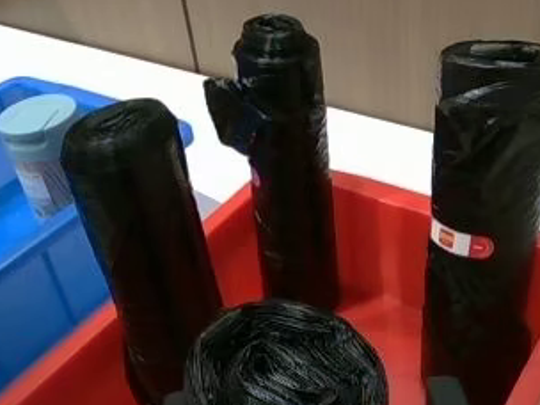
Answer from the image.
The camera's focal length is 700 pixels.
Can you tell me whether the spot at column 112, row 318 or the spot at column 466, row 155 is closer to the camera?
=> spot at column 466, row 155
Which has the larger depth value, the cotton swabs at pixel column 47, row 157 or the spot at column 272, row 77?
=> cotton swabs at pixel column 47, row 157
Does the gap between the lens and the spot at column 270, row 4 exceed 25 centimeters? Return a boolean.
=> true
